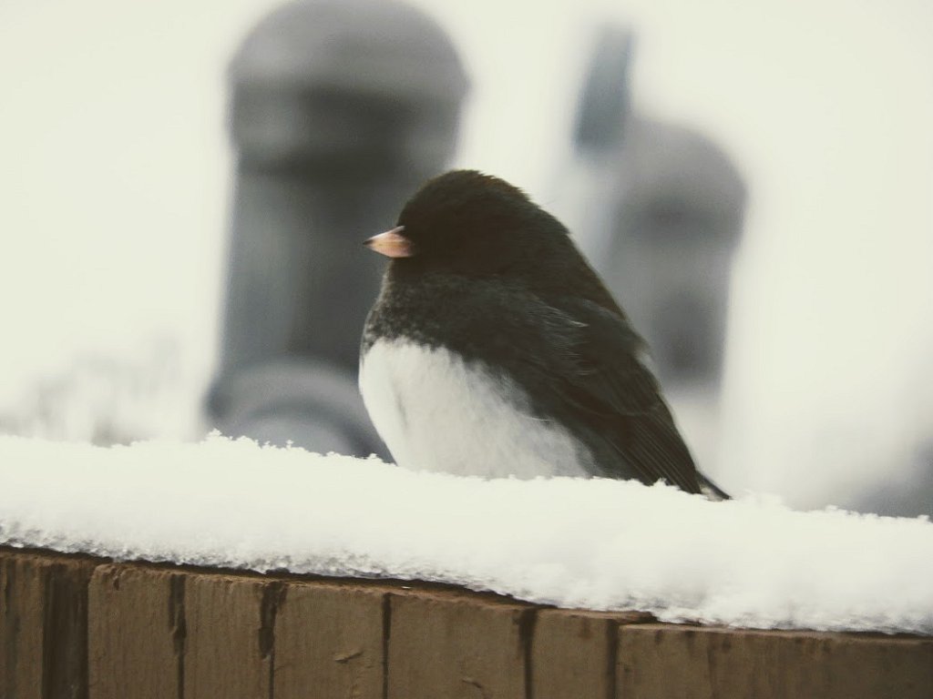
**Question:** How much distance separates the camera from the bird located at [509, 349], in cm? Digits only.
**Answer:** 34.9

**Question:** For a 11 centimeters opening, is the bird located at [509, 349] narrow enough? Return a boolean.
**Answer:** true

